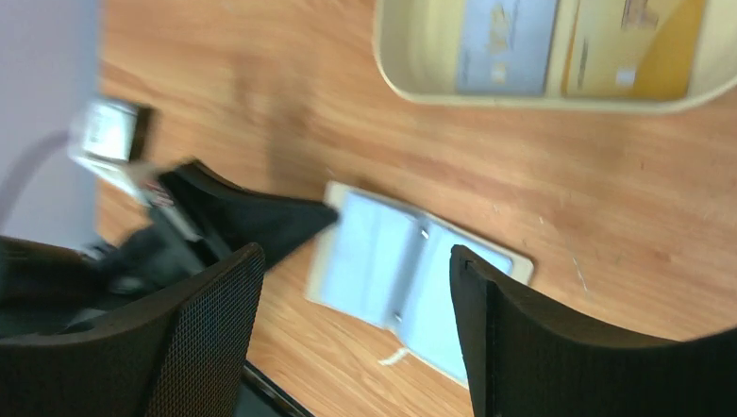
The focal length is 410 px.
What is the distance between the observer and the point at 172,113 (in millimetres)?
482

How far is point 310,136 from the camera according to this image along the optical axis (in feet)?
1.17

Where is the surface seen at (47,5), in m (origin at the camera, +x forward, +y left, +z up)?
(0.537, 0.428, 0.272)

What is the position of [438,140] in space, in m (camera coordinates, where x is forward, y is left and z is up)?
(0.285, -0.049, 0.048)

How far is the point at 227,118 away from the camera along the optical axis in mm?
420

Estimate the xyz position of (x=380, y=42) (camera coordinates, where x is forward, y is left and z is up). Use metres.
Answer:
(0.253, -0.008, 0.104)

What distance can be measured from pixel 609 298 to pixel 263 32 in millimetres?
351

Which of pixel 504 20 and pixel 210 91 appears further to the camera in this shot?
pixel 210 91

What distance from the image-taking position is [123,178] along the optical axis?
0.27m

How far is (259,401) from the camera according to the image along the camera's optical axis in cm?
44.5

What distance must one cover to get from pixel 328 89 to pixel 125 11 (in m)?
0.37

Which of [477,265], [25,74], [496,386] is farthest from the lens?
[25,74]

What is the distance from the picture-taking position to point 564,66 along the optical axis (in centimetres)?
22.5

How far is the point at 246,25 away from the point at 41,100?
15.25 inches

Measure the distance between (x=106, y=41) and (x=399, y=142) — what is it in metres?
0.50

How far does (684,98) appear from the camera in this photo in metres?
0.20

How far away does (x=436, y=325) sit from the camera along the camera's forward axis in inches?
11.82

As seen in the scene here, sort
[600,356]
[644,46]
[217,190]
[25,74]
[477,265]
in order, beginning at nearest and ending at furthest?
[600,356]
[477,265]
[644,46]
[217,190]
[25,74]

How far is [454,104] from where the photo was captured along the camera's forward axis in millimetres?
274

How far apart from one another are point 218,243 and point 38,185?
0.50 m

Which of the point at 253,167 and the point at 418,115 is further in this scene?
the point at 253,167

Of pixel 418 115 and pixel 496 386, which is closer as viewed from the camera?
pixel 496 386

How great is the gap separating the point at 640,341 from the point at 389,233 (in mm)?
243
